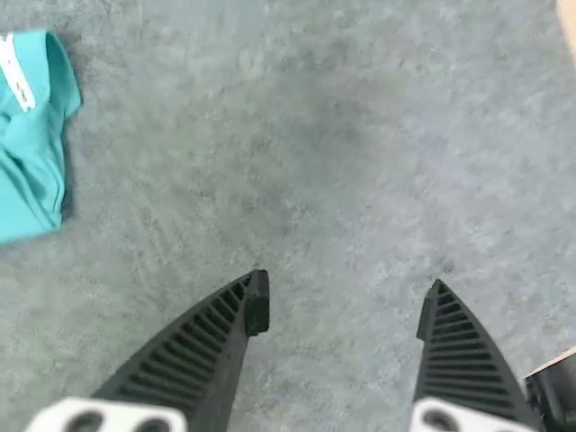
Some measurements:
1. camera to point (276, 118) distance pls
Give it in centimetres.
30.0 cm
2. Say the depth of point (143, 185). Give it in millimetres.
275 mm
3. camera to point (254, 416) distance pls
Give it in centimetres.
27.5 cm
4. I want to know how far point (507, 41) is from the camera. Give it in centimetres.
35.1 cm
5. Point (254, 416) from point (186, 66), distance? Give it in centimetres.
24.7 cm
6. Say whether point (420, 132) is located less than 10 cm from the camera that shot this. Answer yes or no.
no
